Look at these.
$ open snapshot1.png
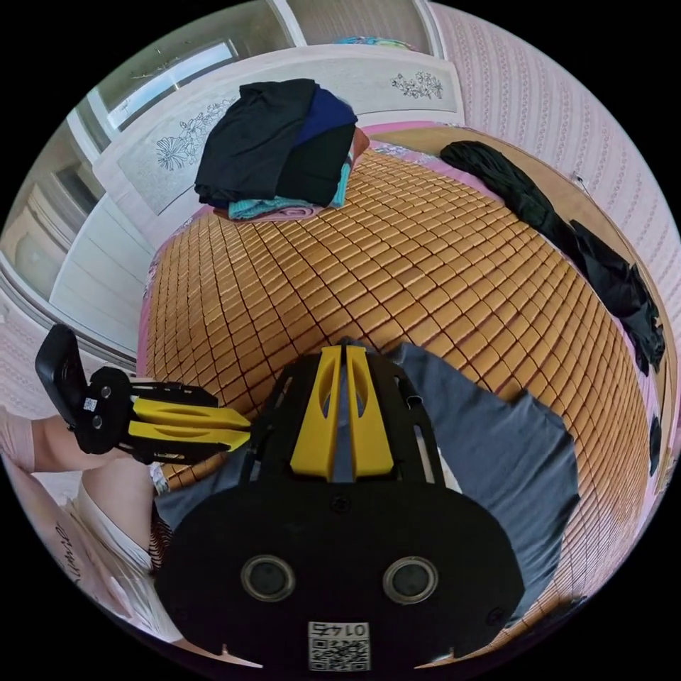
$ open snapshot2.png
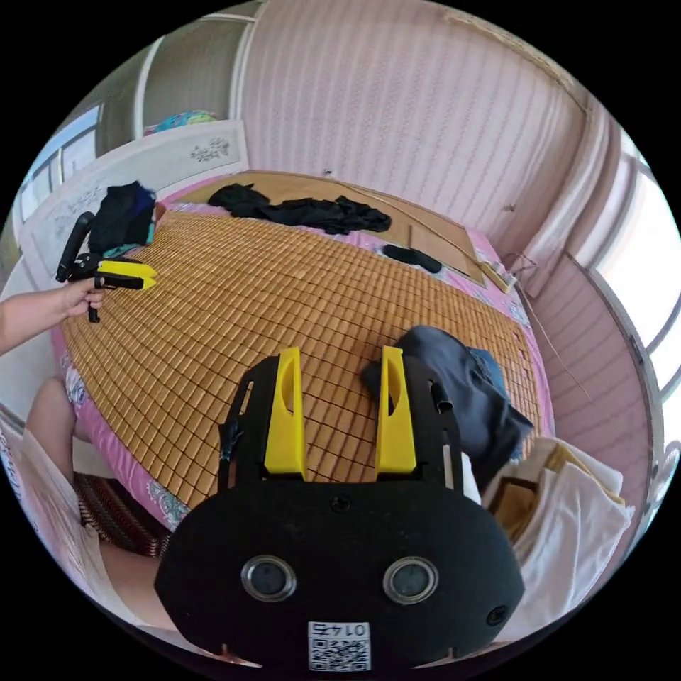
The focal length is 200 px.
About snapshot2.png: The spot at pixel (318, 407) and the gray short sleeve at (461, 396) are 24.0 centimeters apart.
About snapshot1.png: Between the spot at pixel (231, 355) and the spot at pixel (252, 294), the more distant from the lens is the spot at pixel (252, 294).
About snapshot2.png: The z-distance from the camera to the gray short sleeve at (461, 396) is 29.1 centimeters.
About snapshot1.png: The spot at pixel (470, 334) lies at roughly 19.3 centimeters from the camera.
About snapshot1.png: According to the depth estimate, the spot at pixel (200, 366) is 24.7 centimeters from the camera.
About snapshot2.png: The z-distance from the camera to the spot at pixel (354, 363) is 38.4 centimeters.
